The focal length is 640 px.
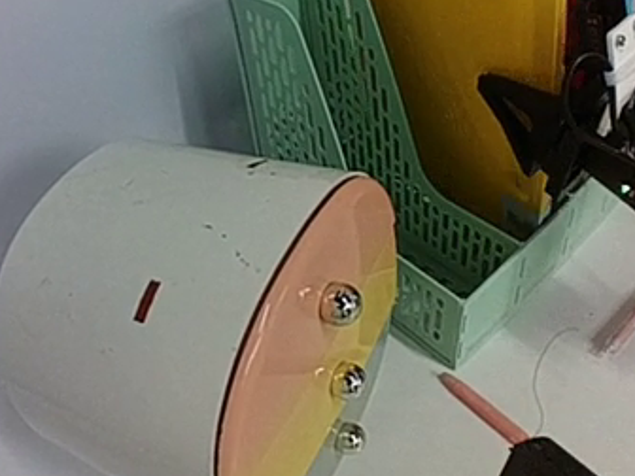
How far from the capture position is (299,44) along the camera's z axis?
1.542 ft

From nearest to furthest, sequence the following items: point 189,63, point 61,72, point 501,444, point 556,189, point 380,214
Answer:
point 380,214, point 556,189, point 501,444, point 61,72, point 189,63

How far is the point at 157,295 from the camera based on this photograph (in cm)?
31.1

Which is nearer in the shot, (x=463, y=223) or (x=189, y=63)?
(x=463, y=223)

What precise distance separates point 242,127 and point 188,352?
1.496 ft

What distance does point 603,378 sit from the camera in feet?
1.690

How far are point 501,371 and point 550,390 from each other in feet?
0.153

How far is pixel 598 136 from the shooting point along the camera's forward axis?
1.326 ft

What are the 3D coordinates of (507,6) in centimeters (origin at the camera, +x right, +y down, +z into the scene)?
(13.1, -15.0, 40.1)

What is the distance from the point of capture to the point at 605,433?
479 millimetres

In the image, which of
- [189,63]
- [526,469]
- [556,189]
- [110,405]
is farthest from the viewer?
[189,63]

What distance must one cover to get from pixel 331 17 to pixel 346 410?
33.0 centimetres

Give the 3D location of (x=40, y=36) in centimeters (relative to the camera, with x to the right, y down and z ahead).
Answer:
(-23.6, -17.1, 49.7)

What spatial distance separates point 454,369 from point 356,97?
0.258m

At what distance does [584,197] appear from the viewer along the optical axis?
571mm

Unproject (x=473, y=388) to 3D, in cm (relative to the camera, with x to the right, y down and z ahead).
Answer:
(13.3, 12.8, 52.8)

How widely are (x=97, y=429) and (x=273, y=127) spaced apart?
1.057ft

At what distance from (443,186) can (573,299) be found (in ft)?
0.546

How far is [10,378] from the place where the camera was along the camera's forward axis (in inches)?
14.01

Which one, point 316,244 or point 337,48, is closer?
point 316,244

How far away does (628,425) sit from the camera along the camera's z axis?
480 mm

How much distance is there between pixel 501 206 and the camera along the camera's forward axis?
1.793ft

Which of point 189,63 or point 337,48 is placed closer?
point 337,48
